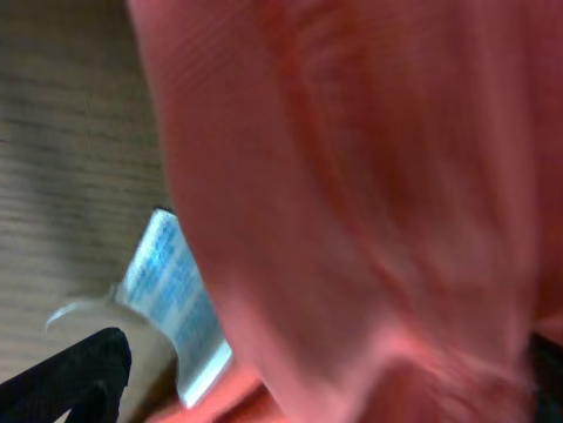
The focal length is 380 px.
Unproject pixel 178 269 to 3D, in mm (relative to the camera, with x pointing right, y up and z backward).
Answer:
(-26, -15, -98)

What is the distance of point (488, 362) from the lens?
0.306 ft

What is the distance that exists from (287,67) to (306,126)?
12 millimetres

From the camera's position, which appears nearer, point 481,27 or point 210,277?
point 481,27

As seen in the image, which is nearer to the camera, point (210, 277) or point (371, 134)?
point (371, 134)

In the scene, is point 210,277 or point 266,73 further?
point 210,277

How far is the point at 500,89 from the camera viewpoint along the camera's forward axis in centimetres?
7.2

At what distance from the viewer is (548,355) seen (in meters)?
0.072

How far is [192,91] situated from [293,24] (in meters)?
0.023

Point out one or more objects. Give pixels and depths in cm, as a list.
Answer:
- white label (175, 307): 10.4 cm

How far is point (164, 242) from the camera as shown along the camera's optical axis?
0.310 feet

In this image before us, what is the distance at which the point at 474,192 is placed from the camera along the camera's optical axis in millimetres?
81

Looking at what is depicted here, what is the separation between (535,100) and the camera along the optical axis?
73 mm

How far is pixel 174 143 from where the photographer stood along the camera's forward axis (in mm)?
82

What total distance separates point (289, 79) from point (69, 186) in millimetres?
54

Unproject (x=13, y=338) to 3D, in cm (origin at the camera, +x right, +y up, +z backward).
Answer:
(-7.4, -3.5, -11.1)

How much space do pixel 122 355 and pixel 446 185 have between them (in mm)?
87

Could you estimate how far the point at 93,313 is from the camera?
10.7 cm
